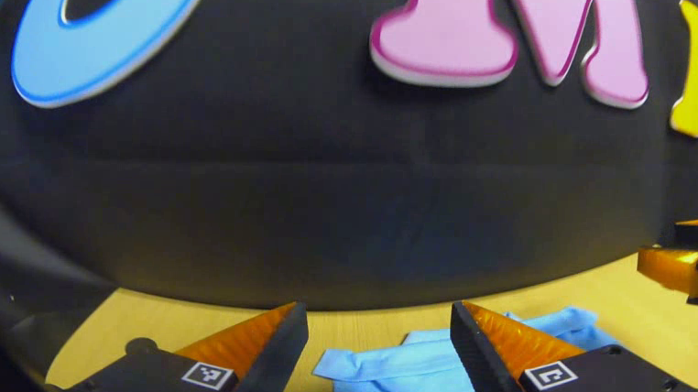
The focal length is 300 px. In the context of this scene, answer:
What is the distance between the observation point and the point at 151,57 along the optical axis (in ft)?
0.497

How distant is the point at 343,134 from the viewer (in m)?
0.196

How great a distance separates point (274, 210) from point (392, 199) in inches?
3.65

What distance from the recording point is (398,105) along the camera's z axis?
18.7 cm

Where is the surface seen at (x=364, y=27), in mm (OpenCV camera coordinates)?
(6, -120, 160)

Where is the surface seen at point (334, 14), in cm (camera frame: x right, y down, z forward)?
(-1.3, -13.0, 15.5)

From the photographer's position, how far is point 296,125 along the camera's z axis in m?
0.191

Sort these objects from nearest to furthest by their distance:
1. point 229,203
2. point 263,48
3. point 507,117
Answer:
point 263,48 → point 507,117 → point 229,203

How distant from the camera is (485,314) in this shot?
115 mm

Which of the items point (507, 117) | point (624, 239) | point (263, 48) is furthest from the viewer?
point (624, 239)

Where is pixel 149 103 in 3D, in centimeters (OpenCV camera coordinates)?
(-15.0, -7.2, 17.2)

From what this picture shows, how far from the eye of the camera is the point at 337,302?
0.316 meters

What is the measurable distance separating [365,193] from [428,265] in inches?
4.58

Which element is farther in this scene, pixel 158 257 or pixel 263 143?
pixel 158 257

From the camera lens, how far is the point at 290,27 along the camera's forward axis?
0.157 m

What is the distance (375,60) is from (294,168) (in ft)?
0.329

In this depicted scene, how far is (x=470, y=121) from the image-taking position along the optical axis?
0.195 metres

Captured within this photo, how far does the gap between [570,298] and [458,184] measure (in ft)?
0.990

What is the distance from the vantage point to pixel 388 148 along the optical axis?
0.667ft

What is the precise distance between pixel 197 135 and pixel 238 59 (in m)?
0.067

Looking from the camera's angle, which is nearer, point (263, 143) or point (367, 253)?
point (263, 143)

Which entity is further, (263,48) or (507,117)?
(507,117)

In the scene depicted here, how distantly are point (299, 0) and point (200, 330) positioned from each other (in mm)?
425
